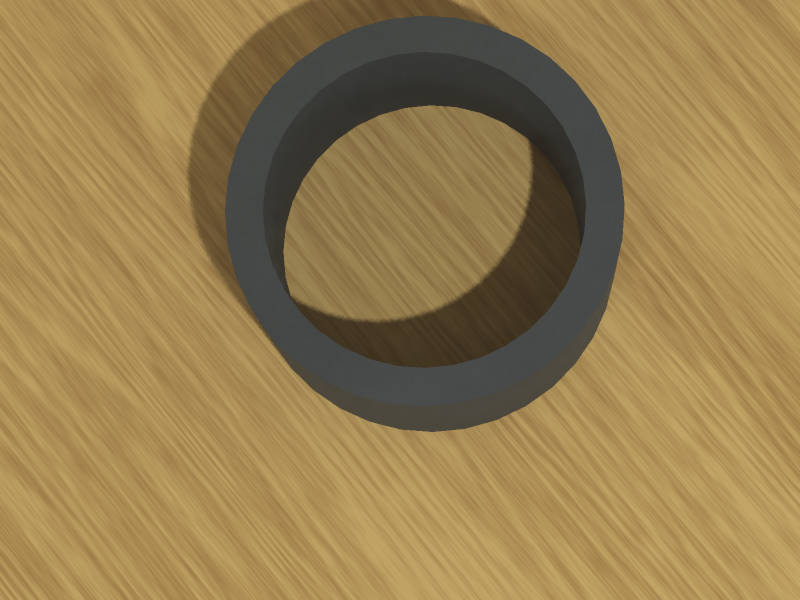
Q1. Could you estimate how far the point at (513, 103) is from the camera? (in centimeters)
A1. 56.0 cm

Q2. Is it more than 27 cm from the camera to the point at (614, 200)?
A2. yes

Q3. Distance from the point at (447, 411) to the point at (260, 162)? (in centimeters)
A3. 7.4 cm

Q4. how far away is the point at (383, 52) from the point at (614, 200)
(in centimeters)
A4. 6.5 cm

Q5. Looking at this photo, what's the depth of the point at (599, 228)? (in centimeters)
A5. 52.9 cm

